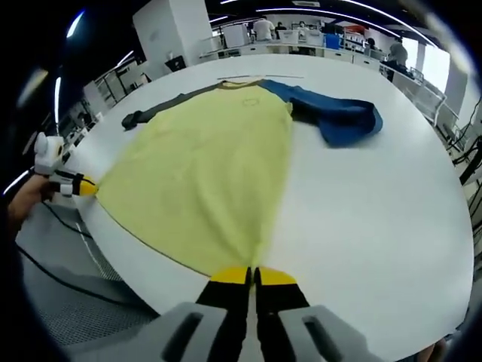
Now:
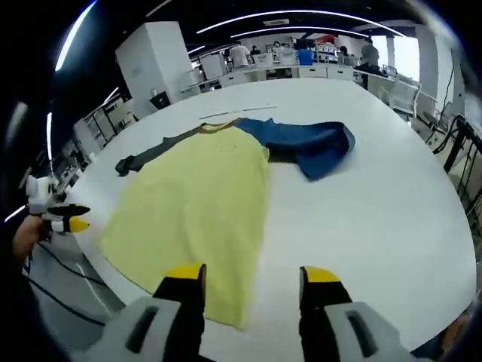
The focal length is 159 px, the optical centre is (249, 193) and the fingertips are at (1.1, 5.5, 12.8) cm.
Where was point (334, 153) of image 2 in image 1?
[358, 129]
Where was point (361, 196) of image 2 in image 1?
[382, 177]
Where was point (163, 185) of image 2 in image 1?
[175, 133]
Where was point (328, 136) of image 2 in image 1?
[356, 112]
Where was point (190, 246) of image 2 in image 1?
[202, 198]
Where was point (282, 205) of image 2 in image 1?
[302, 165]
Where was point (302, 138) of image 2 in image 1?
[328, 107]
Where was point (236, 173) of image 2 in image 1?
[256, 128]
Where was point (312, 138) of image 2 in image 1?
[340, 109]
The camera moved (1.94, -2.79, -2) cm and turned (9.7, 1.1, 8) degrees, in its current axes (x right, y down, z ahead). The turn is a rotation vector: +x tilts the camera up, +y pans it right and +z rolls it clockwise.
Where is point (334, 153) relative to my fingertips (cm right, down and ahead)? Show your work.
Match in image 1: (358, 129)
Lens distortion: too large to triangulate
Depth: about 23.3 cm
Right of the camera: about 14.2 cm
Down from the camera: about -6.6 cm
From the fingertips = (right, down, depth) - fingertips = (14.2, -6.6, 23.3) - (1.1, 5.5, 12.8) = (13.1, -12.1, 10.5) cm
Would closing now pinch that exact spot? no
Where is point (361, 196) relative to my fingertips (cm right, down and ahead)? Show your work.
Match in image 1: (382, 177)
Lens distortion: too large to triangulate
Depth: about 17.6 cm
Right of the camera: about 15.0 cm
Down from the camera: about 0.4 cm
From the fingertips = (right, down, depth) - fingertips = (15.0, 0.4, 17.6) - (1.1, 5.5, 12.8) = (13.9, -5.1, 4.8) cm
Would closing now pinch that exact spot? no
